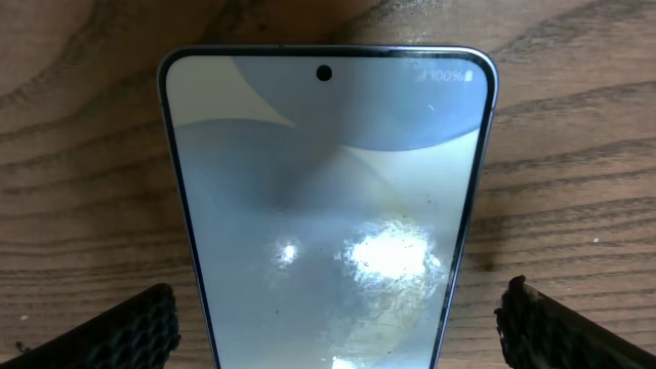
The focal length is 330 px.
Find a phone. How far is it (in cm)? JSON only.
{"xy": [329, 136], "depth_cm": 7.8}
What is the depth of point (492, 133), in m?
0.086
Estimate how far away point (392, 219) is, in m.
0.088
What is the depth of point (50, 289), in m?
0.112
